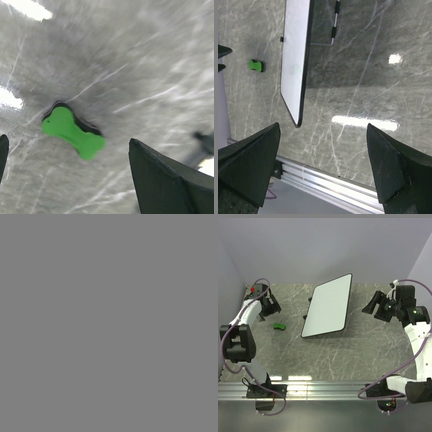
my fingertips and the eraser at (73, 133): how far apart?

80 mm

